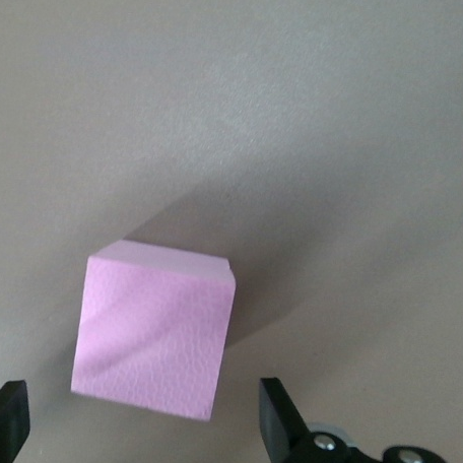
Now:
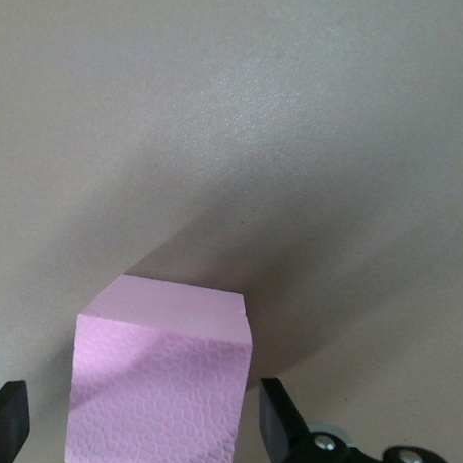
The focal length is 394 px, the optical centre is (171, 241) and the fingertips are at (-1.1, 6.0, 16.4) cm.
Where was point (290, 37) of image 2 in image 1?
[273, 36]
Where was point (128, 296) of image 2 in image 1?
[129, 251]
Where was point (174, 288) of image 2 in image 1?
[168, 250]
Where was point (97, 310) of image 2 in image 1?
[104, 256]
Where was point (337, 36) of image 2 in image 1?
[312, 37]
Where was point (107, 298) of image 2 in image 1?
[110, 251]
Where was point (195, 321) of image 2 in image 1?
[188, 268]
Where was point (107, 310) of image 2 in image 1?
[112, 256]
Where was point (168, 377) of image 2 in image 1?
[165, 311]
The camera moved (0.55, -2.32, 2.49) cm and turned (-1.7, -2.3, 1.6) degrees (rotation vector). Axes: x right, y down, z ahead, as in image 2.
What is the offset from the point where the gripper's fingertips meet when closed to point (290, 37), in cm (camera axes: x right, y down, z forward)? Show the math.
In image 1: (273, 36)
Lens distortion: small
Corrected for the turn = (273, 36) rotated by (1.7, 2.3, -1.6) degrees = (286, 15)
Shift in y = 15 - 37 = -22 px
Pixels from centre = 15 - 241 = -226 px
Depth = (focal length * move down - pixels from centre * move ahead) / shift = (394 * (-2.32) - (-226) * 2.49) / (-22) = (-914.08 - (-562.74)) / (-22) = -351.34 / (-22) = 16.0 cm
Right of the camera = (x - centre x) * depth / focal length = (290 - 171) * 16.0 / 394 = 4.8 cm
Down from the camera = (y - centre y) * depth / focal length = (37 - 241) * 16.0 / 394 = -8.3 cm
Offset = (right, down, depth) - fingertips = (4.8, -8.3, 16.0) - (-1.1, 6.0, 16.4) = (5.9, -14.3, -0.4) cm
Between the fingers? no
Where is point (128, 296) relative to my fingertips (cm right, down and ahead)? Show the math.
In image 1: (129, 251)
Lens distortion: small
Corrected for the turn = (129, 251) rotated by (1.7, 2.3, -1.6) degrees = (145, 240)
Shift in y = 240 - 296 = -56 px
Pixels from centre = 240 - 241 = -1 px
Depth = (focal length * move down - pixels from centre * move ahead) / shift = (394 * (-2.32) - (-1) * 2.49) / (-56) = (-914.08 - (-2.49)) / (-56) = -911.59 / (-56) = 16.3 cm
Right of the camera = (x - centre x) * depth / focal length = (128 - 171) * 16.3 / 394 = -1.8 cm
Down from the camera = (y - centre y) * depth / focal length = (296 - 241) * 16.3 / 394 = 2.3 cm
Offset = (right, down, depth) - fingertips = (-1.8, 2.3, 16.3) - (-1.1, 6.0, 16.4) = (-0.7, -3.7, -0.1) cm
Between the fingers? no
